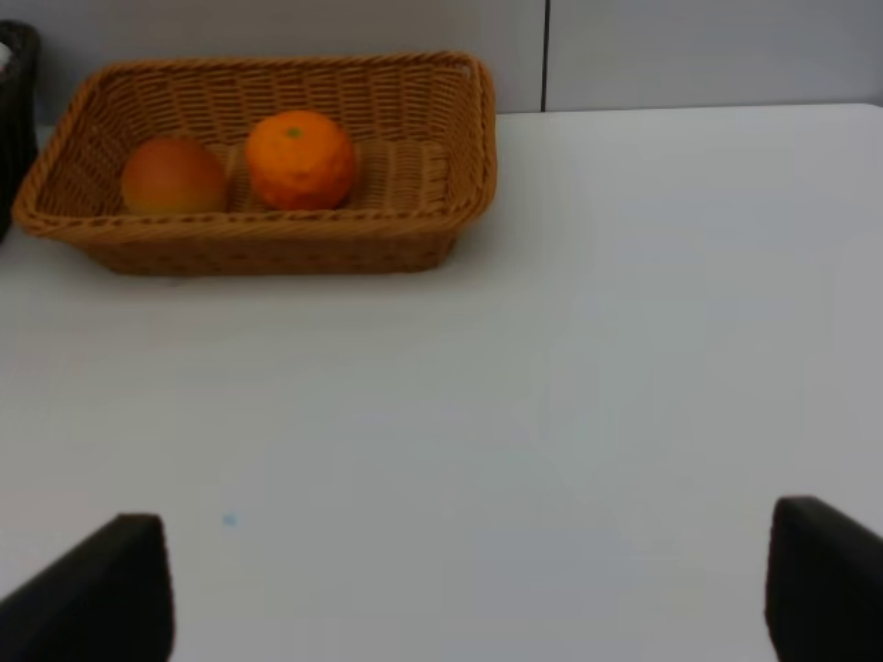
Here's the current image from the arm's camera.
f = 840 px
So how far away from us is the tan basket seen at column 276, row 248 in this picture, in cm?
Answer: 53.1 cm
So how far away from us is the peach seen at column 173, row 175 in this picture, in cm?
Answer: 55.1 cm
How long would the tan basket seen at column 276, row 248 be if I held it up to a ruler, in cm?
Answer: 30.5 cm
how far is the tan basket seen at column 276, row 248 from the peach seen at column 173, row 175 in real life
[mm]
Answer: 89 mm
